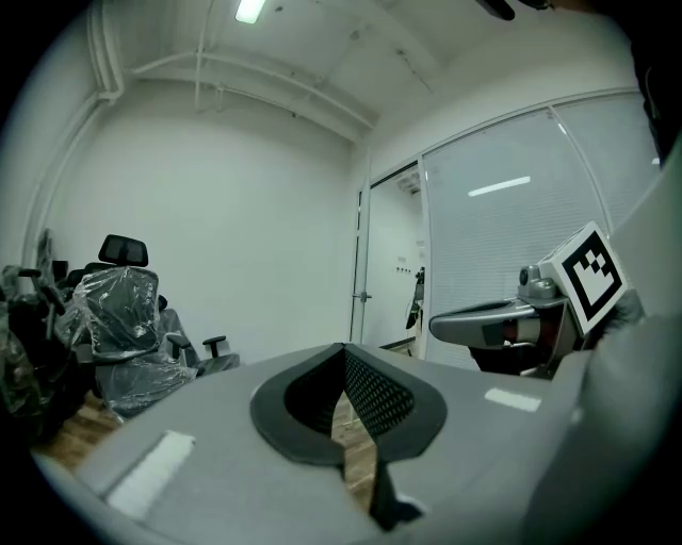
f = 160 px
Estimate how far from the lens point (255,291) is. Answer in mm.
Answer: 1416 mm
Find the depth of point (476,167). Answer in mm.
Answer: 812 mm
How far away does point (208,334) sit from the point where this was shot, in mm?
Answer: 1141 mm
